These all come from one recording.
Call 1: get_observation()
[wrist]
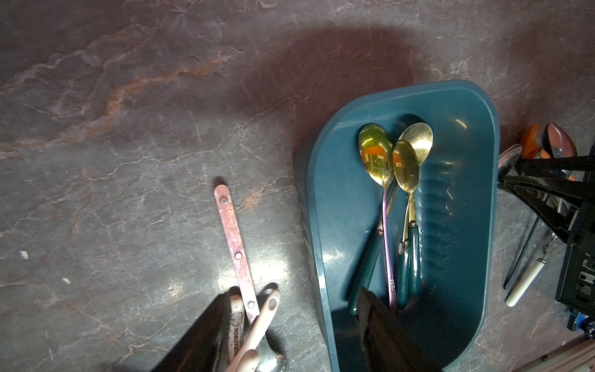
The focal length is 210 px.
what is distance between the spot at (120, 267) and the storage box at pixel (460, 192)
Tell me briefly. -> ~30 cm
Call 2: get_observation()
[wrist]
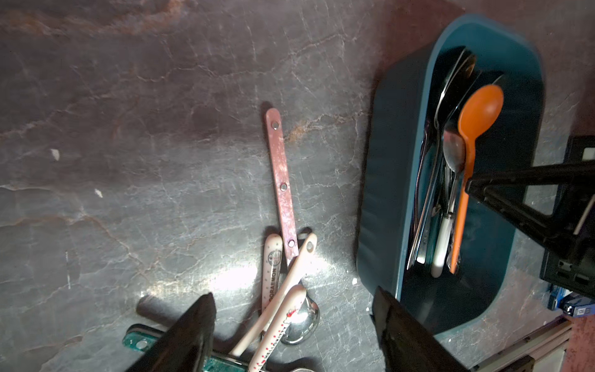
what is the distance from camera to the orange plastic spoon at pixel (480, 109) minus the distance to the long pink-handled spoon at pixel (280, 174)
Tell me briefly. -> Depth difference is 3 cm.
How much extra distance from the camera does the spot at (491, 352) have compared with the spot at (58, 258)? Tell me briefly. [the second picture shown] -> By about 26 cm.
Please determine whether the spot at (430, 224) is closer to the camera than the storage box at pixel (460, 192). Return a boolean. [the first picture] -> false
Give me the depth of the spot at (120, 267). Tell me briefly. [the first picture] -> Around 16 cm.
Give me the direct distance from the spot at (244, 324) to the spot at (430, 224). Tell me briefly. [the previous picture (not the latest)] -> The distance is about 22 cm.
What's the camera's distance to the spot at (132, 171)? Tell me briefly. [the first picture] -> Estimated at 15 cm.
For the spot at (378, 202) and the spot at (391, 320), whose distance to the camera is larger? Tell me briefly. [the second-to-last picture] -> The spot at (378, 202) is deeper.
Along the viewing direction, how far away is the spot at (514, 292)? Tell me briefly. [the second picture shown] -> Maybe 38 cm.
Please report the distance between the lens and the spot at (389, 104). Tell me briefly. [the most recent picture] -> About 17 cm.
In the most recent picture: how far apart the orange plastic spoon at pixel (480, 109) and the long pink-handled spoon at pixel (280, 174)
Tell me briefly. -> Just about 20 cm.
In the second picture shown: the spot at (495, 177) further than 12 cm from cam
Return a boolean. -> true
